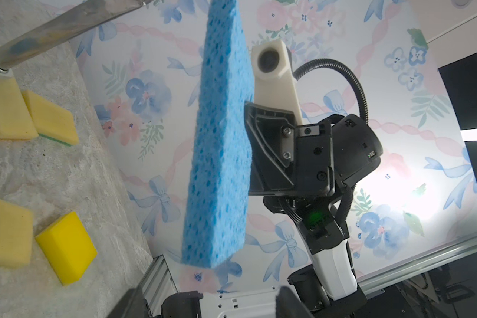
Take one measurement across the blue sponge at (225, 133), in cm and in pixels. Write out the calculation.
True span ≈ 12.5 cm
Opposite edges: (210, 267), (239, 12)
Span in the image = √((239 - 210)² + (267 - 12)²) = 257 px
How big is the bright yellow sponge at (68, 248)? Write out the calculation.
True span ≈ 8.6 cm
Opposite edges: (53, 223), (83, 272)
Span in the image = √((83 - 53)² + (272 - 223)²) = 57 px
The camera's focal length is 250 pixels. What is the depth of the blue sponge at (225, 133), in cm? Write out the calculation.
Distance = focal length · true span / span in the image = 250 · 12.5 / 257 = 12.2 cm
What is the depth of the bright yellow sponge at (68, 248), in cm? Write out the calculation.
Distance = focal length · true span / span in the image = 250 · 8.6 / 57 = 37.7 cm
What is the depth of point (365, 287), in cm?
73.2
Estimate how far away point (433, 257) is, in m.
0.711
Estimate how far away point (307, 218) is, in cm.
31.5
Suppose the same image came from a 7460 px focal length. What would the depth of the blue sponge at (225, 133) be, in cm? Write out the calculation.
Distance = focal length · true span / span in the image = 7460 · 12.5 / 257 = 362.8 cm
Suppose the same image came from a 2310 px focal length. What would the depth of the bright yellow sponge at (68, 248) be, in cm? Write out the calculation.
Distance = focal length · true span / span in the image = 2310 · 8.6 / 57 = 348.5 cm
